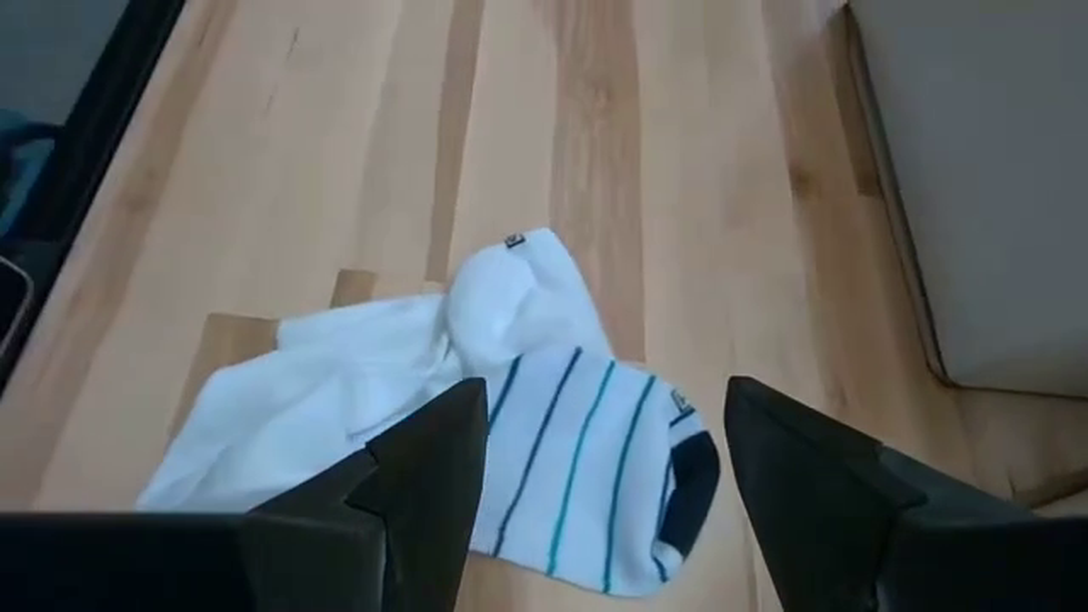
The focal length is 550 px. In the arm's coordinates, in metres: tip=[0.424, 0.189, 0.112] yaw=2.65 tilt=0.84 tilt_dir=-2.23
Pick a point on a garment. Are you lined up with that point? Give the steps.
Garment: at (602, 456)
Where the gripper would land if lowered vertically: (531, 485)
Gap right in the image ≈ 0.027 m
Gap up in the image ≈ 0.011 m
Image right, in the arm's axes = (cos(yaw), sin(yaw)) = (cos(2.65), sin(2.65)) = (-0.882, 0.472)
Image up, in the arm's axes = (-sin(yaw), cos(yaw)) = (-0.472, -0.882)
Move = gap right × image right + gap up × image up = 0.027 × (-0.882, 0.472) + 0.011 × (-0.472, -0.882) = (-0.029, 0.003) m
Goal = tip + move = (0.424, 0.189) + (-0.029, 0.003) = (0.395, 0.192) m
Distance to move = √((-0.029)² + 0.003²) = 0.029 m
Lined up (within 0.02 m)? 0.029 ≥ 0.02, so no
